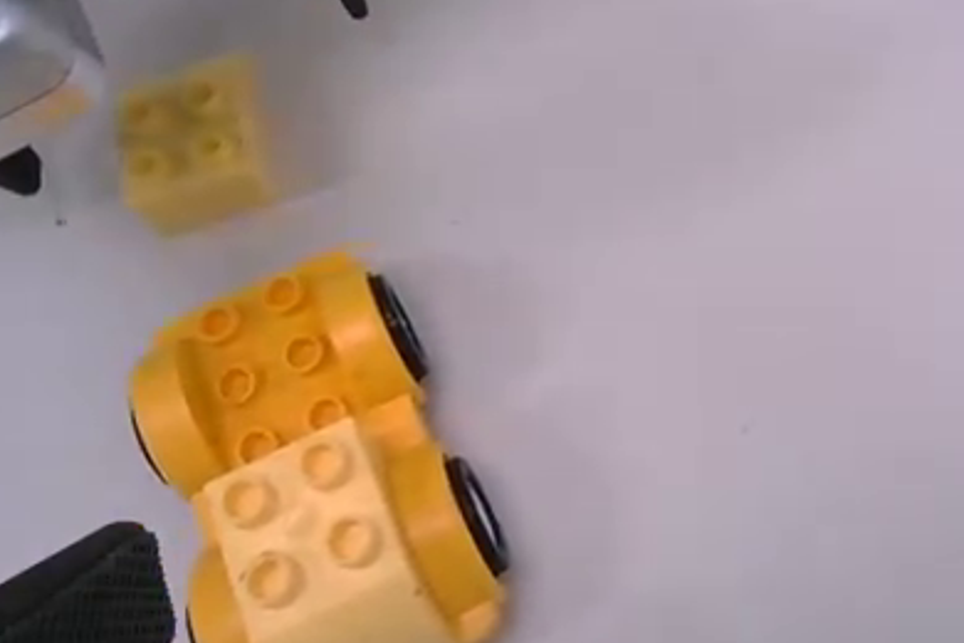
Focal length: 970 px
Scanning the photo from top to bottom, do you reach the paler block at (325, 565) before the yellow block at (201, 144)?
[A] no
[B] yes

[A] no

Scanning the photo from top to bottom, which of the yellow block at (201, 144) or the paler block at (325, 565) would you reach last?
[A] the yellow block
[B] the paler block

[B] the paler block

Which direction, left or right, would the yellow block at (201, 144) travel in this view if relocated farther from the gripper on the same side?
[A] right
[B] left

[B] left

